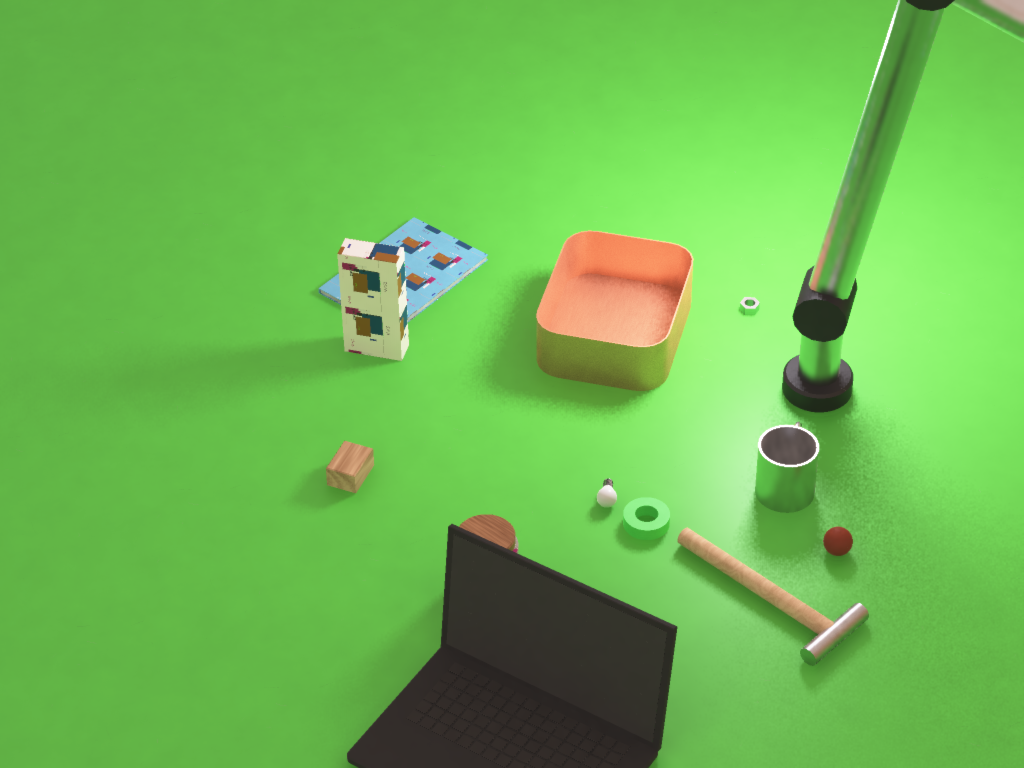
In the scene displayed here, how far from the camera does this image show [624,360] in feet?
11.925

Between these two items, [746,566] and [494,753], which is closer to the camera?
[494,753]

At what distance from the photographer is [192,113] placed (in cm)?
418.6

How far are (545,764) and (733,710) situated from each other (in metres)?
0.258

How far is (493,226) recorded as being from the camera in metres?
3.955

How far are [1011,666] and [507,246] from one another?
1.086 meters

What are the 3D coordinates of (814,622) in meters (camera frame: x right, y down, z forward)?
(0.394, 0.311, 3.300)

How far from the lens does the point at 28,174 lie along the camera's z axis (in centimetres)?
406.8

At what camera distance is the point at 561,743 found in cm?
316.7

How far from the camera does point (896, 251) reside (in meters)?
3.898

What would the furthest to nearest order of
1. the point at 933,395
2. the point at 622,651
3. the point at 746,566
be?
the point at 933,395, the point at 746,566, the point at 622,651

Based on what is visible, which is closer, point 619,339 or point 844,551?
point 844,551

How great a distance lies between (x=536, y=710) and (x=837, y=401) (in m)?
0.713

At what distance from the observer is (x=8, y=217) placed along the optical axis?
3986mm

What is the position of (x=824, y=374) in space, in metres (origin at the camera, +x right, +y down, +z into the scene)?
(0.445, -0.014, 3.604)

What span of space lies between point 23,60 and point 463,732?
1682 millimetres

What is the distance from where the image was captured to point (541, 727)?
318.5 centimetres
